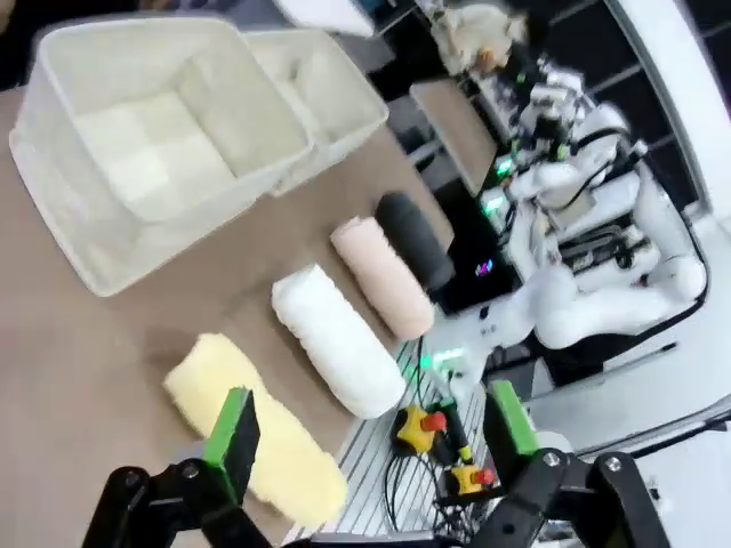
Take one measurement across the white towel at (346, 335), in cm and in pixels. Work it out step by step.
True size: about 8.2 cm
Endpoints: (312, 361), (365, 322)
Size in the image = sqrt((365 - 312)^2 + (361 - 322)^2) = 66 px
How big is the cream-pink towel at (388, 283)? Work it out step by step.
True size: about 21.4 cm
Endpoints: (346, 223), (422, 333)
Size in the image = sqrt((422 - 346)^2 + (333 - 223)^2) = 134 px
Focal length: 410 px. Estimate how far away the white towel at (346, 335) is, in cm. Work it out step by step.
Distance = focal length * true size / size in the image = 410 * 8.2 / 66 = 50.9 cm
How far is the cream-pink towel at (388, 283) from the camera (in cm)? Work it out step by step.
Distance = focal length * true size / size in the image = 410 * 21.4 / 134 = 65.5 cm
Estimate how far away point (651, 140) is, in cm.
362.3
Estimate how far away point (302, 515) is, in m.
0.373
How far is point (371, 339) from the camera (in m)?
0.523
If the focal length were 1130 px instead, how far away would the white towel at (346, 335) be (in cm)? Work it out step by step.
Distance = focal length * true size / size in the image = 1130 * 8.2 / 66 = 140.4 cm
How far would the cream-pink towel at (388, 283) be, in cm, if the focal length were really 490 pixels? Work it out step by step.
Distance = focal length * true size / size in the image = 490 * 21.4 / 134 = 78.3 cm
